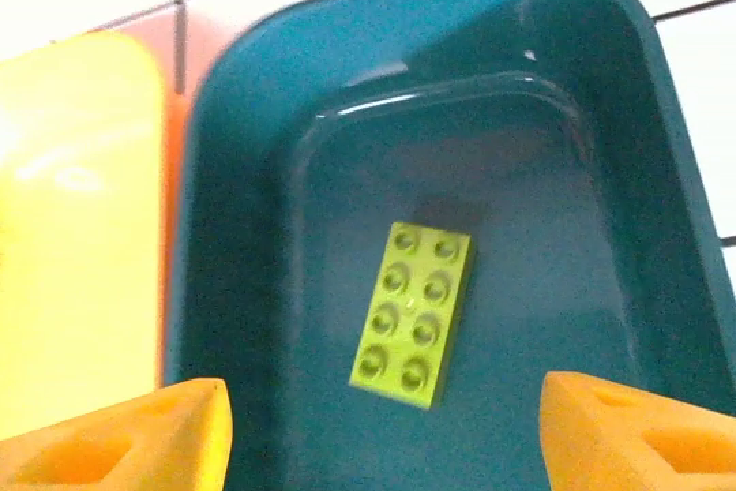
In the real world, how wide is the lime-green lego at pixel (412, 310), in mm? The real width of the lime-green lego at pixel (412, 310) is roughly 32 millimeters.
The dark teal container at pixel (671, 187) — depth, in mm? The depth of the dark teal container at pixel (671, 187) is 155 millimeters.
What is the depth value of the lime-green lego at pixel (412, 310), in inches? From the lens, the lime-green lego at pixel (412, 310) is about 7.9 inches away.
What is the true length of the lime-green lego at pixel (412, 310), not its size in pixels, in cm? Measured along its longest side, the lime-green lego at pixel (412, 310) is about 6.4 centimeters.
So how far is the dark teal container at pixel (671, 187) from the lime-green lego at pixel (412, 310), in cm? Straight-line distance, the dark teal container at pixel (671, 187) to the lime-green lego at pixel (412, 310): 9.5 centimeters.
